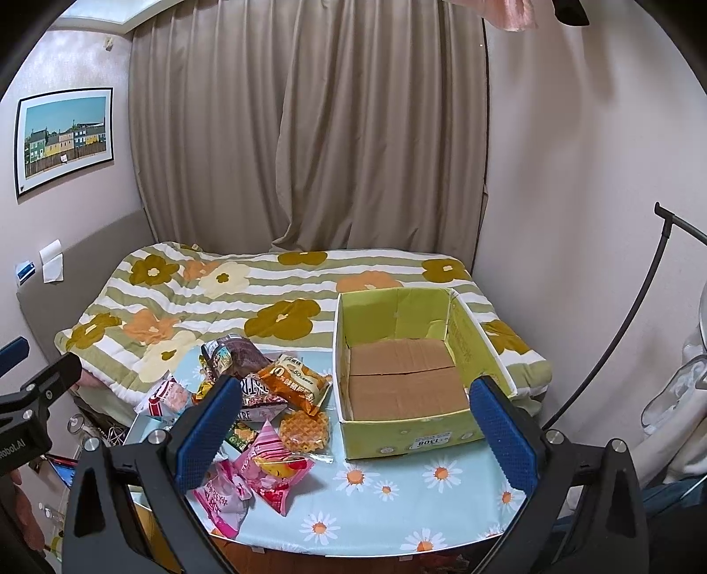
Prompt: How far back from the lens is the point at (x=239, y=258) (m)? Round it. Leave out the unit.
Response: 1.4

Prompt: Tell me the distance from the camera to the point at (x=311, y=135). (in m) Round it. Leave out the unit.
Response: 1.2

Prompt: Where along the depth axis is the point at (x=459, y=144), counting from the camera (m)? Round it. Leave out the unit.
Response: 1.2

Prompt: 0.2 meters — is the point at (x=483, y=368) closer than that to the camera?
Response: No

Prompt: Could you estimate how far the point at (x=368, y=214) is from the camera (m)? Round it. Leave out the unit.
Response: 1.5

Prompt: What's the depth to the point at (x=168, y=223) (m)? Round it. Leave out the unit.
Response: 1.5

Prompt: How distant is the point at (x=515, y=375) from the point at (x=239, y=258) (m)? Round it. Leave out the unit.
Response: 1.4

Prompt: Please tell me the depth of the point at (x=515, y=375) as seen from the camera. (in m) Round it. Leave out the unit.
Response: 0.6

